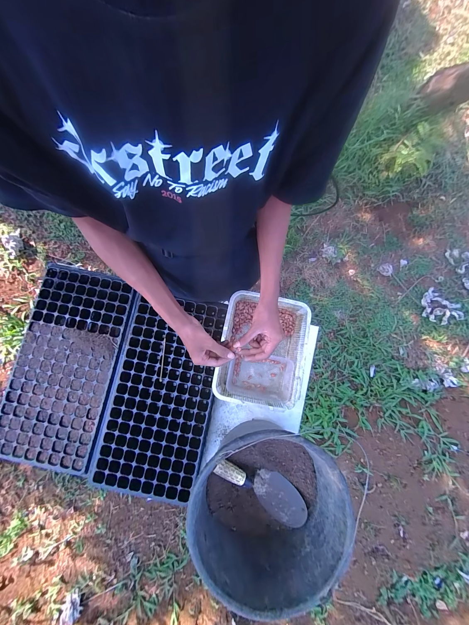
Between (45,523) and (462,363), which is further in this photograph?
(462,363)

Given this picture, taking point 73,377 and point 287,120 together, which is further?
point 73,377

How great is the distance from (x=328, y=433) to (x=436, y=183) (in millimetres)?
1537

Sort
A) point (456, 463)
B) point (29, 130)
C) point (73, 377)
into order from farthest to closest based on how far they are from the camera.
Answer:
1. point (456, 463)
2. point (73, 377)
3. point (29, 130)

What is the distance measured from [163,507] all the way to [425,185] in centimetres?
218.3

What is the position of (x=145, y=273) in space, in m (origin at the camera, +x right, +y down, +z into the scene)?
(-0.165, -0.072, 0.429)

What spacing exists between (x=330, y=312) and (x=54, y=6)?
141.7cm

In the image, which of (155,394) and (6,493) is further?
(6,493)

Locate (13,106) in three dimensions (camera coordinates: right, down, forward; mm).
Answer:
(-181, -168, 190)

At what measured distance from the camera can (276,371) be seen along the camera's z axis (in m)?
0.660

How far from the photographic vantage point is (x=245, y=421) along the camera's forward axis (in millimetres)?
645

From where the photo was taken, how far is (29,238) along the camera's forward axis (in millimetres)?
1294

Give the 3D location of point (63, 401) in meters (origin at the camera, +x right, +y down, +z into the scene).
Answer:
(-0.446, 0.231, 0.605)

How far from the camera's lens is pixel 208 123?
0.207 meters

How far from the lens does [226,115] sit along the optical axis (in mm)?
208

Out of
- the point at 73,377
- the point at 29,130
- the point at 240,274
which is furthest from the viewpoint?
the point at 73,377

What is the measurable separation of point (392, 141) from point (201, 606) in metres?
2.426

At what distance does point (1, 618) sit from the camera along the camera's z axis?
1008 mm

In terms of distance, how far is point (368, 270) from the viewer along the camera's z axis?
1.394 meters

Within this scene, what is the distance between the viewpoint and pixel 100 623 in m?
1.018

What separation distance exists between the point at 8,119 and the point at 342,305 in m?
1.446

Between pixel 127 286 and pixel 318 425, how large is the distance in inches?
45.07

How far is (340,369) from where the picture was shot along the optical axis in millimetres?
1306
